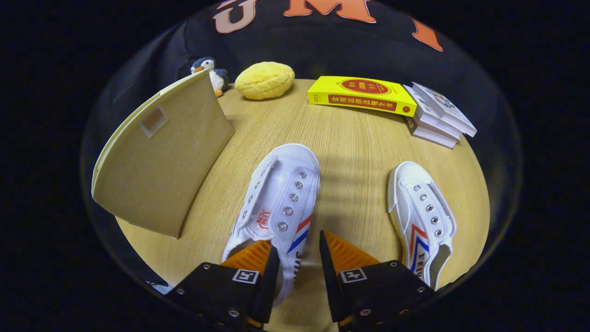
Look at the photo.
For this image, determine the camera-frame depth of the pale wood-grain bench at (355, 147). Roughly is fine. 26 cm, roughly.
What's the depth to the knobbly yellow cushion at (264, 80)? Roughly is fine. It's roughly 30 cm from the lens.
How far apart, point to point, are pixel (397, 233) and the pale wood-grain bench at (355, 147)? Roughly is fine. Approximately 18 cm.
